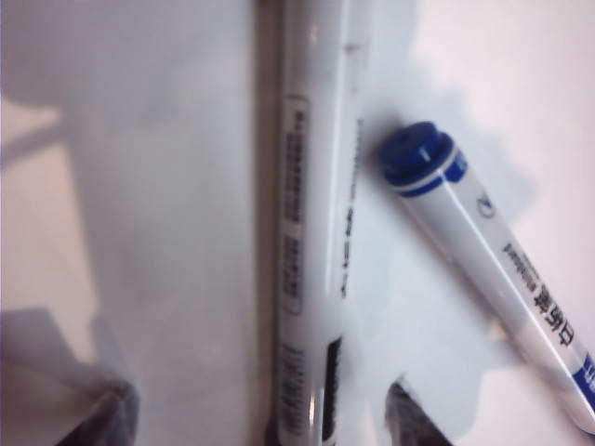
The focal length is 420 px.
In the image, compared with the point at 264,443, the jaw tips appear higher.
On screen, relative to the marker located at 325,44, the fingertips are lower.
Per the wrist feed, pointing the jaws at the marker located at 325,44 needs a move up.
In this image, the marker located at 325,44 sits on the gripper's right.
